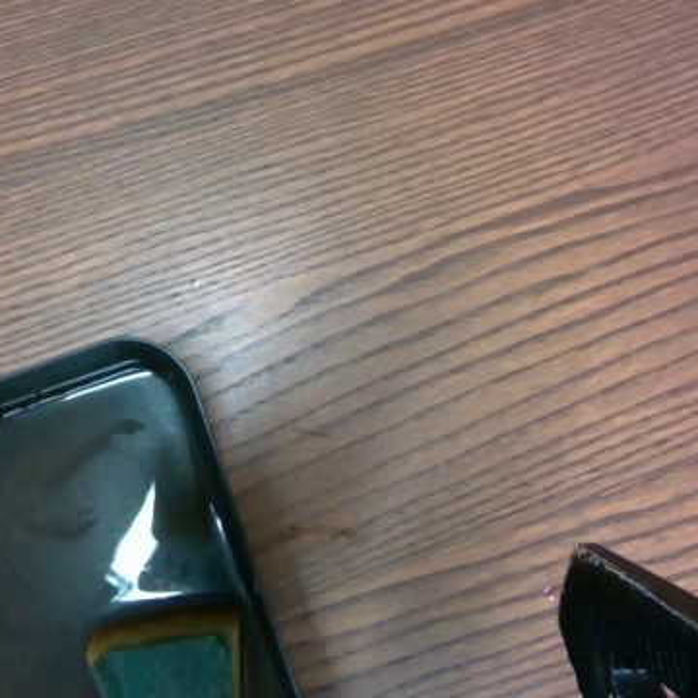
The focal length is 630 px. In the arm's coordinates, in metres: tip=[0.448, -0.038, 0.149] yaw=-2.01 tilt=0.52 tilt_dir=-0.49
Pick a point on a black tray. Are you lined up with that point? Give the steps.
Black tray: at (55, 468)
Going straight down, the gripper lands at: (247, 471)
Offset right in the picture ≈ -0.075 m
Offset up in the picture ≈ 0.001 m
Picture right, in the arm's axes = (cos(yaw), sin(yaw)) = (cos(-2.01), sin(-2.01)) = (-0.425, -0.905)
Picture up, in the arm's axes = (-sin(yaw), cos(yaw)) = (0.905, -0.425)
Move = offset right · picture right + offset up · picture up = -0.075 · (-0.425, -0.905) + 0.001 · (0.905, -0.425) = (0.033, 0.067) m
Target = tip + move = (0.448, -0.038) + (0.033, 0.067) = (0.481, 0.029) m
Length of the move = √(0.033² + 0.067²) = 0.075 m
Lined up (within 0.02 m)? 0.075 ≥ 0.02, so no
